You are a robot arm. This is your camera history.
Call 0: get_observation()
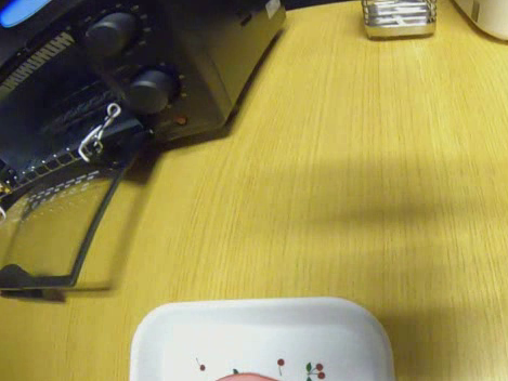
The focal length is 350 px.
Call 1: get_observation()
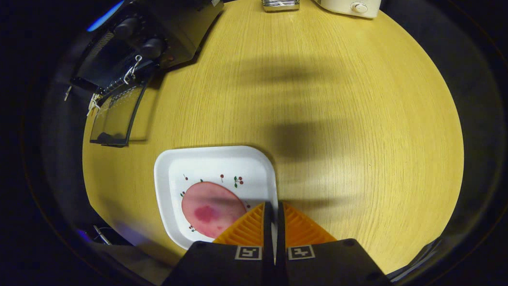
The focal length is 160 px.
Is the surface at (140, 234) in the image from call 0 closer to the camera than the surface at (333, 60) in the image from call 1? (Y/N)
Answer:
N.
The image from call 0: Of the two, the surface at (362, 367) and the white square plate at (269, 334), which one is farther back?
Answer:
The white square plate at (269, 334).
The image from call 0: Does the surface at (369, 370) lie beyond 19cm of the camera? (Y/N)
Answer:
N.
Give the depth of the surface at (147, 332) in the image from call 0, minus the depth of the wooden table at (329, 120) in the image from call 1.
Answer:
5.3cm.
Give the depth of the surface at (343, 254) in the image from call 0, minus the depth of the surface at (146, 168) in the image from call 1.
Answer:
-3.0cm.
